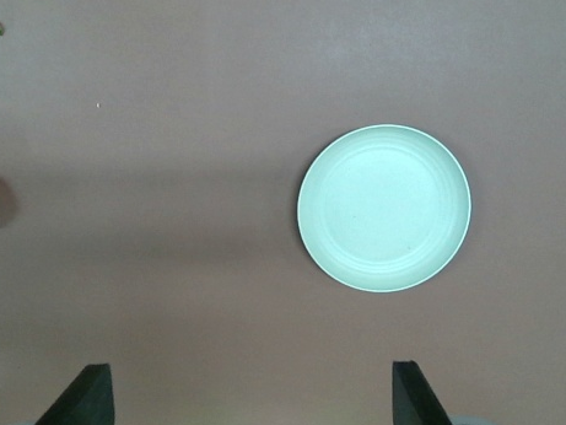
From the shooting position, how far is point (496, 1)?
0.569 metres

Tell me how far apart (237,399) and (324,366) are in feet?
0.468

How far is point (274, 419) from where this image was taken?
72.6 cm

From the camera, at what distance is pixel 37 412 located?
0.746 meters

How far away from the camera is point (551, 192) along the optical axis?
0.622 meters

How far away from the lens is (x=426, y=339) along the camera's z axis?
2.236ft

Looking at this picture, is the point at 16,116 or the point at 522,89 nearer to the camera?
the point at 522,89

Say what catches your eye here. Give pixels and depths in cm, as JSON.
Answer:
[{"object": "green plate", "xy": [383, 208], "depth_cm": 63.3}]

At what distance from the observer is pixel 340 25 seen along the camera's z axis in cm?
58.6

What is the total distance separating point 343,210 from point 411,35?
0.239 meters

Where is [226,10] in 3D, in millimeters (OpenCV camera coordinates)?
(-71, -254, 588)

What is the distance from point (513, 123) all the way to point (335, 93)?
23.2cm

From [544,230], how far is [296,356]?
38.6 cm

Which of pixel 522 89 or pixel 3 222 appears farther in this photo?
pixel 3 222

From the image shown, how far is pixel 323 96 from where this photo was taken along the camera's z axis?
23.92 inches

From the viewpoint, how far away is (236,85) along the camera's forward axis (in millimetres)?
610

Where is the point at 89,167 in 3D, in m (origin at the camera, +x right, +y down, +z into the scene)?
(-0.265, -0.061, 0.647)

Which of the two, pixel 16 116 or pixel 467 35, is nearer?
pixel 467 35
